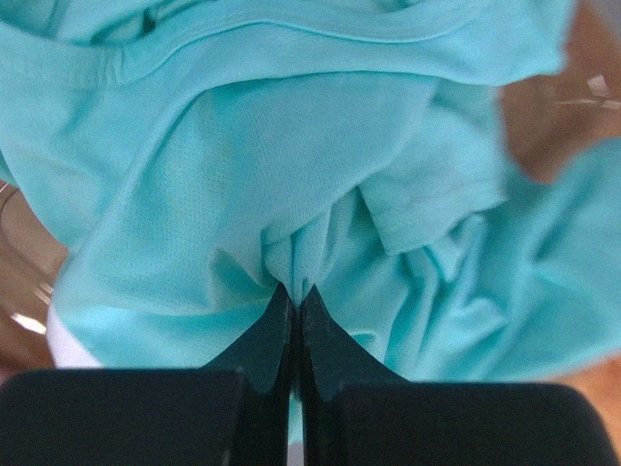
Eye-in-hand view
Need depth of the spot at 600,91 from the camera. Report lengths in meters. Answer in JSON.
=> {"value_m": 0.259}
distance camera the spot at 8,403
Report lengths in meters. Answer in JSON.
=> {"value_m": 0.031}
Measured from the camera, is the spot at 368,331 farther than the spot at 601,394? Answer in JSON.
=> {"value": false}
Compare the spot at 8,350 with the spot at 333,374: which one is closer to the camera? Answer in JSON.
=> {"value": "spot at 333,374"}
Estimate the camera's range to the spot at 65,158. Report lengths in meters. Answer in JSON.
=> {"value_m": 0.164}
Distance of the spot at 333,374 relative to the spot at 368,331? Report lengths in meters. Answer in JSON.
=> {"value_m": 0.104}
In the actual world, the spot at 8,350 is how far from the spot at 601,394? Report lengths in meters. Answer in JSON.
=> {"value_m": 0.406}
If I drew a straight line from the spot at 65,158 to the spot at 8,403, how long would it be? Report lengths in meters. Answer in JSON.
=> {"value_m": 0.158}
